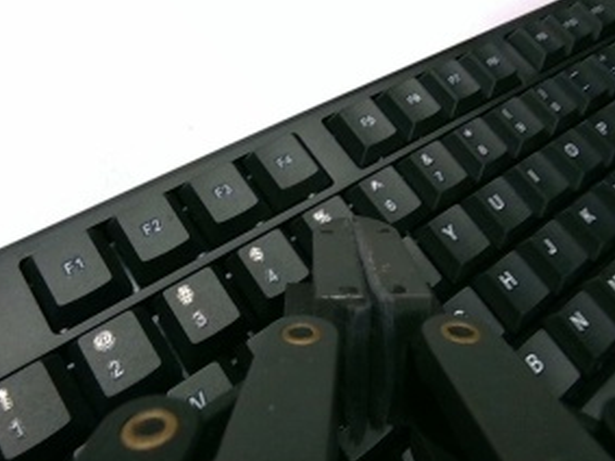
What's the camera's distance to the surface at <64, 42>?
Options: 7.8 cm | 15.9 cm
15.9 cm

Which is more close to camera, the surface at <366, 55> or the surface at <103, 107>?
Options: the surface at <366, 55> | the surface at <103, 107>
the surface at <103, 107>

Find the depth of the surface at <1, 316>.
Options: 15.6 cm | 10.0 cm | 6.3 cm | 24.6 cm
10.0 cm

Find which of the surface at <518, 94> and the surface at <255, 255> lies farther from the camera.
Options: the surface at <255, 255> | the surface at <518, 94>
the surface at <518, 94>

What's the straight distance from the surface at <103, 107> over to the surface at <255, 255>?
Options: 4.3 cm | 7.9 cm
7.9 cm

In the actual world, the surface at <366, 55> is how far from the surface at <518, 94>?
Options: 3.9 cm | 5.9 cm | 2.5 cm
5.9 cm

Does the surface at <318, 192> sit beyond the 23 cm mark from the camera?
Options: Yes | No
No

